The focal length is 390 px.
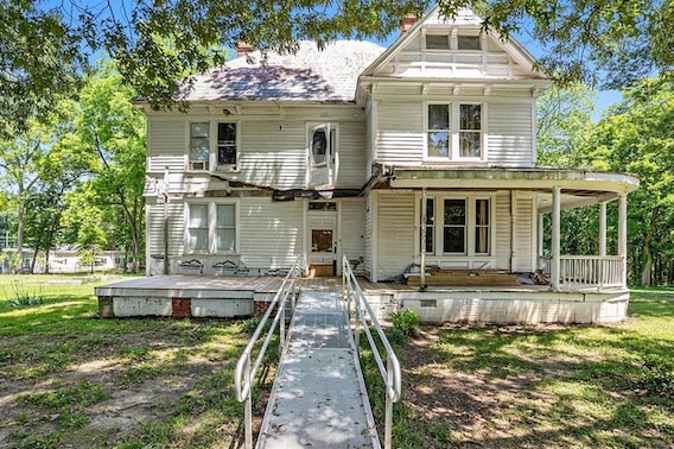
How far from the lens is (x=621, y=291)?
383 inches

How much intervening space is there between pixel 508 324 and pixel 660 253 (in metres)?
24.6

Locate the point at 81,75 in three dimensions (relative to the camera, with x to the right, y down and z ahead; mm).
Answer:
(-5112, -2972, 7856)

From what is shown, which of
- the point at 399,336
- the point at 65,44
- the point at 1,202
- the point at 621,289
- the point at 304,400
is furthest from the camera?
the point at 1,202

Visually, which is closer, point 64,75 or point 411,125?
point 64,75

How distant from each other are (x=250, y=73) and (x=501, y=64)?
27.7 feet

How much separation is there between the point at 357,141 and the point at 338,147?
674 millimetres

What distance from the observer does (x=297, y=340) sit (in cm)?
662

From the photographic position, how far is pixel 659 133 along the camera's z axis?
1239 cm

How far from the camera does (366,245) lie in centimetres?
1294

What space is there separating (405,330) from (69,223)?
2895 cm

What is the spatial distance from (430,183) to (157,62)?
6.25 meters

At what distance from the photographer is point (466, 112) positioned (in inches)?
461

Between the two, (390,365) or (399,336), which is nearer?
(390,365)

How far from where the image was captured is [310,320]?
7713mm

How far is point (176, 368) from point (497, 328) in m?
6.90

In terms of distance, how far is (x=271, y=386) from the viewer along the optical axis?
5221mm

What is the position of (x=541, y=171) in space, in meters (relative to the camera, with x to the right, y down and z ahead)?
(4.75, -1.22, 9.17)

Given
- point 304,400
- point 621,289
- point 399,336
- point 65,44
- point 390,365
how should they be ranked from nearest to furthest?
1. point 390,365
2. point 304,400
3. point 65,44
4. point 399,336
5. point 621,289

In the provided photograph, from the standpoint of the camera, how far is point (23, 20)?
16.7ft

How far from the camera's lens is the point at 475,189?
36.1 feet

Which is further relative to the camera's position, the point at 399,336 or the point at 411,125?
the point at 411,125

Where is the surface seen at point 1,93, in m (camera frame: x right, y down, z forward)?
(-6.00, -2.34, 7.01)
